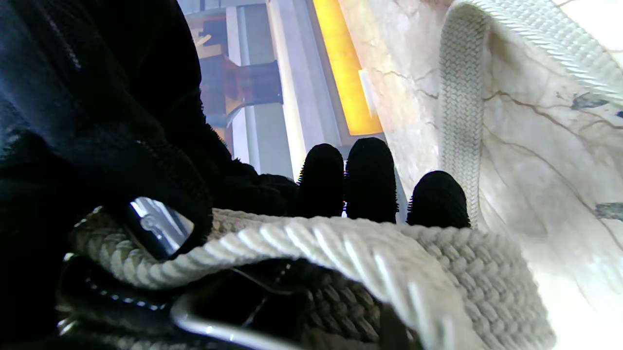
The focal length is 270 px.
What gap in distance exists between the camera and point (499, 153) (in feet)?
0.666

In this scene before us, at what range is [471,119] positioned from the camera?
21.5 centimetres

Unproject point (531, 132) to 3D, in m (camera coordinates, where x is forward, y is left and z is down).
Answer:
(0.168, -0.144, -0.033)

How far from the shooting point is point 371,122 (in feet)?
1.695

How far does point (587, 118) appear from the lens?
13.1 cm

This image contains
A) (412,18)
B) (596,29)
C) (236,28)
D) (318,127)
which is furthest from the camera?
(236,28)

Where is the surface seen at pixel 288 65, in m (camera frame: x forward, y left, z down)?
(0.565, 0.034, -0.252)

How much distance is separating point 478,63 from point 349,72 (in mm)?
393

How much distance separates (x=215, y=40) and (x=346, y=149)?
39.9 cm

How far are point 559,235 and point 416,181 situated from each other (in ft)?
0.775

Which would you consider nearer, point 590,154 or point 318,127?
point 590,154

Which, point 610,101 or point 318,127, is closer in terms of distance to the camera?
point 610,101

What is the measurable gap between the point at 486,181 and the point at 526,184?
4.2cm

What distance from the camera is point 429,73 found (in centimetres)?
28.2

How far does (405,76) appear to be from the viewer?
0.351 meters

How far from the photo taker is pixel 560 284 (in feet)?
0.554

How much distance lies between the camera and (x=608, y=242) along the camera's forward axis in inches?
5.23
